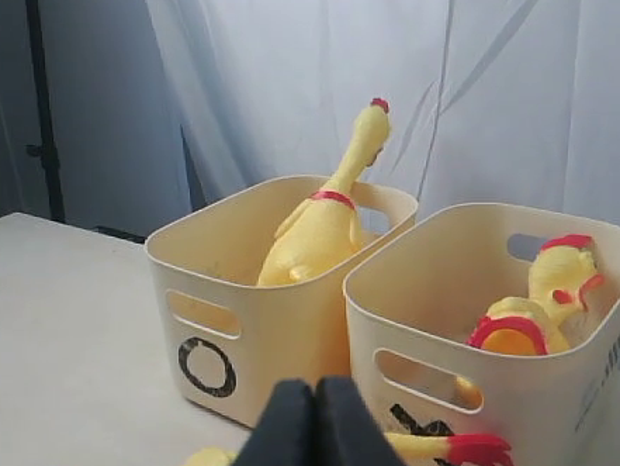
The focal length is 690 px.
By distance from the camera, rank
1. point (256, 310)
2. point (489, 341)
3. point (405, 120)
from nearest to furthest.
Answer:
point (489, 341) < point (256, 310) < point (405, 120)

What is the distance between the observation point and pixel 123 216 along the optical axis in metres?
1.420

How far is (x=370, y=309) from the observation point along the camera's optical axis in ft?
1.784

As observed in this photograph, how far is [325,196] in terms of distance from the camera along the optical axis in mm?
660

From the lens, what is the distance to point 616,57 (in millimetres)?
655

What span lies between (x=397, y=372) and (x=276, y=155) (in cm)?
53.4

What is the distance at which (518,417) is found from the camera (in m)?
0.426

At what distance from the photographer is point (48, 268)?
0.891m

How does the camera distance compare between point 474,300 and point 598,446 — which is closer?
point 598,446

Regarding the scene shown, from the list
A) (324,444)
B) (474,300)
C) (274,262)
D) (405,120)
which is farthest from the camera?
(405,120)

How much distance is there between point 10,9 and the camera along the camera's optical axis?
155.9 cm

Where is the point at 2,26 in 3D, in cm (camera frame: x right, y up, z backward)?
(-69.7, 46.8, -159.6)

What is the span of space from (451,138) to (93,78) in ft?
2.576

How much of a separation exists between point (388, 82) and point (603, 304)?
360mm

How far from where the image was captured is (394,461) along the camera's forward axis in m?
0.088

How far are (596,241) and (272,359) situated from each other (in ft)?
0.968

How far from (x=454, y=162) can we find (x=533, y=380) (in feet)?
1.363

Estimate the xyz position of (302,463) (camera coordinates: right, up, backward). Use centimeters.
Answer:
(-0.1, -3.0, -8.9)

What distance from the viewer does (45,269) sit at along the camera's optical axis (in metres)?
0.886

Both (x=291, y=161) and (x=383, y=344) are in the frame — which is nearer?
(x=383, y=344)

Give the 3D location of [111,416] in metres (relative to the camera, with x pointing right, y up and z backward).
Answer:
(-0.172, -0.159, -0.602)

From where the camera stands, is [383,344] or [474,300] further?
[474,300]

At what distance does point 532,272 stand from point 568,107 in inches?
7.90
